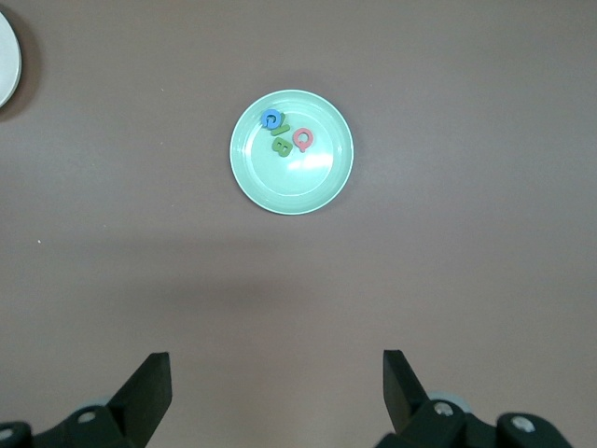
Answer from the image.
Q1. Ignore everything else; how wide is the green plate at (317, 182)? Answer in cm. Digits only.
A1. 19.8

Q2. If I'm looking through this camera, how far away is the green plate at (317, 182)? Answer in cm. Digits only.
A2. 60.0

